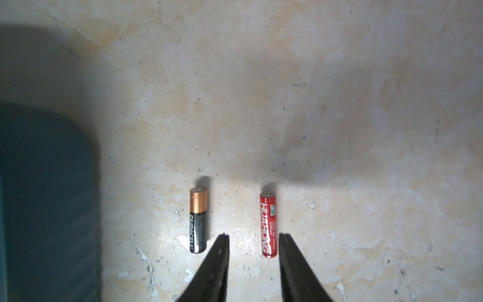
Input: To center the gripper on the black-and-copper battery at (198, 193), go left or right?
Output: Left.
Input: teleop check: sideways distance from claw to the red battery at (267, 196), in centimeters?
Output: 1.3 cm right.
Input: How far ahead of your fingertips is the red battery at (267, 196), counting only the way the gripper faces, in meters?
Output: Roughly 0.045 m.
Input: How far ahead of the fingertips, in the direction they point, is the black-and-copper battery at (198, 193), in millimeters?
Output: Roughly 43 mm.
